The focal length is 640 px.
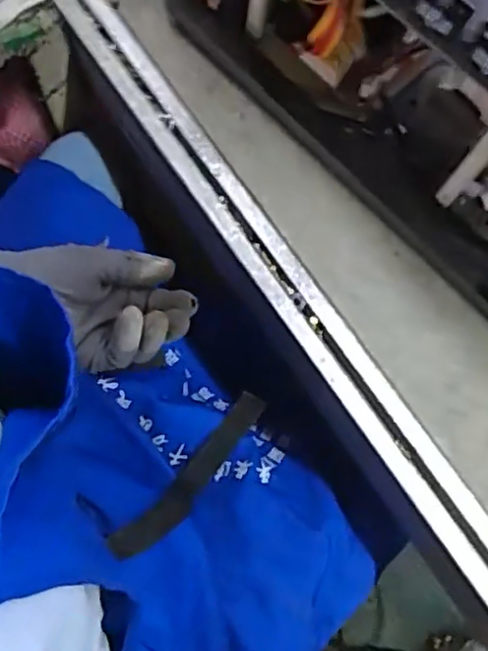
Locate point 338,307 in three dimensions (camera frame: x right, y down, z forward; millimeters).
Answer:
(74, -14, 514)

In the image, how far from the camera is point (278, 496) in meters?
0.560

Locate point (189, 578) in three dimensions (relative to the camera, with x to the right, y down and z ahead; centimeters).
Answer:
(-4.4, 19.7, 49.3)

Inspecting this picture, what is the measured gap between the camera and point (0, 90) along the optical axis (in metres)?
0.693

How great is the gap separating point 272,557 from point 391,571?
68.2cm

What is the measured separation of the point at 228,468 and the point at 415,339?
200mm

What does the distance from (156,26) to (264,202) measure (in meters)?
0.193

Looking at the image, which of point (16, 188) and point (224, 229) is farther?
point (16, 188)

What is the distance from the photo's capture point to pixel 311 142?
0.540 metres

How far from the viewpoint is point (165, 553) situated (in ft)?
1.560

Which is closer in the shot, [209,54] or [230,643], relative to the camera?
[230,643]

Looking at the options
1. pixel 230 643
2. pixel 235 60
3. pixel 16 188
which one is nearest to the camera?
pixel 230 643

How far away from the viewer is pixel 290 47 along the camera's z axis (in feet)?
1.784

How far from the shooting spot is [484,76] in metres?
0.413

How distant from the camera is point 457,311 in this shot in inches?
20.42

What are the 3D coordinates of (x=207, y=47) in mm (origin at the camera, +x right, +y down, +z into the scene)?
(-34, -242, 555)

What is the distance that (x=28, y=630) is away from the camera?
218 mm

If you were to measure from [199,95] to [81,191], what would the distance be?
162 mm

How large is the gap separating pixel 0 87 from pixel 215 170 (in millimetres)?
322

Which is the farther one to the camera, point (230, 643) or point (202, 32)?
point (202, 32)

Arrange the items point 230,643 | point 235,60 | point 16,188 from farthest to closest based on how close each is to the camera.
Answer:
point 16,188 > point 235,60 > point 230,643

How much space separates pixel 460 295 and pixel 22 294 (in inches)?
13.82

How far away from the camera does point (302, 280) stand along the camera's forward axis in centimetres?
51.9
